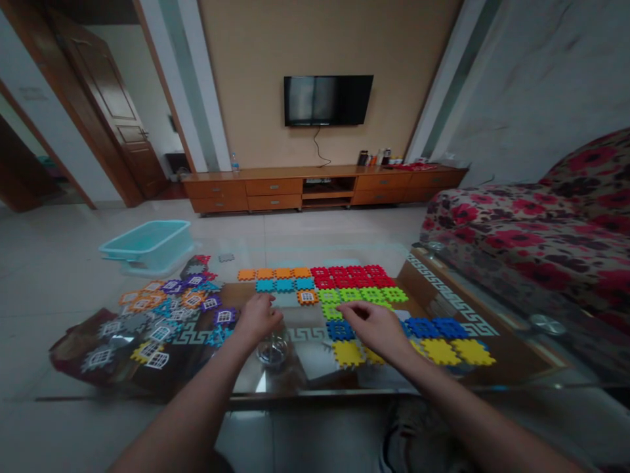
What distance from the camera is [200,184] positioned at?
68.13 inches

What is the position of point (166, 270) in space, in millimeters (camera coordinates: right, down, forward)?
(-480, 147, 589)

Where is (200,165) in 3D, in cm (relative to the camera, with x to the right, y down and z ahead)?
(-111.6, -91.5, 183.0)

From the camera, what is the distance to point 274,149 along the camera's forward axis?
1.922 m

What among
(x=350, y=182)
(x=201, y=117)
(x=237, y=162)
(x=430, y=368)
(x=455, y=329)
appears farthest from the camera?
(x=350, y=182)

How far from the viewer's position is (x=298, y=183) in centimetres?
181.0

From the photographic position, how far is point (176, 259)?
24.90 inches

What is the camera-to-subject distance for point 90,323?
57.0cm

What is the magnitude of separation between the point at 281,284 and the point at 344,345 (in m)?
0.239

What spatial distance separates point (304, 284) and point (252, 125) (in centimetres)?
197.7

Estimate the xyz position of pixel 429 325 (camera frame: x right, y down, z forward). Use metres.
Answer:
(0.251, 0.261, 0.503)

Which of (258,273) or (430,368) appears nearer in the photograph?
(430,368)

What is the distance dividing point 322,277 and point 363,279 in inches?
4.60

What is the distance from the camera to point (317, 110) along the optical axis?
423.4 centimetres

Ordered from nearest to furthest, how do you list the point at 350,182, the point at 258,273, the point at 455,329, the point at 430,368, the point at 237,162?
the point at 430,368 → the point at 455,329 → the point at 258,273 → the point at 237,162 → the point at 350,182

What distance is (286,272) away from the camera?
62.9 cm

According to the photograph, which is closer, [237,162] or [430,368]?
[430,368]

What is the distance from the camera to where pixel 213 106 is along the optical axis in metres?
1.505

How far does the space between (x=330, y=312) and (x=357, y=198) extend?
67.82 inches

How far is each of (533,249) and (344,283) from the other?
81.0 centimetres

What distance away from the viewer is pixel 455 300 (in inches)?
22.95

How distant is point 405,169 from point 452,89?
0.834m

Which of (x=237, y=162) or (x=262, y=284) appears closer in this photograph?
(x=262, y=284)
